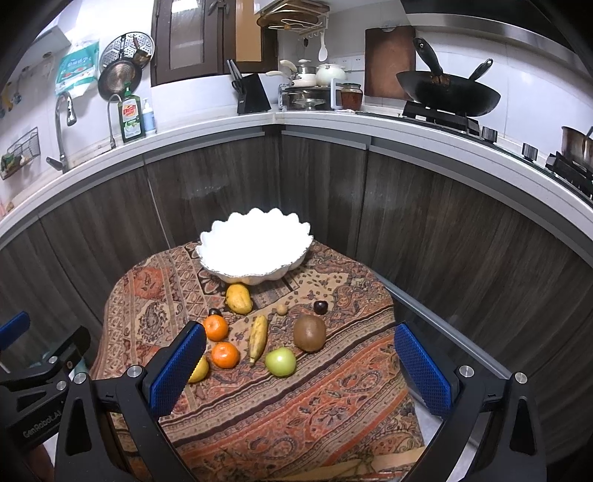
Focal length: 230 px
In this image, the depth of the white scalloped bowl is roughly 612 mm.
The span of the kiwi at pixel (310,335) from edge to edge is 55 mm.
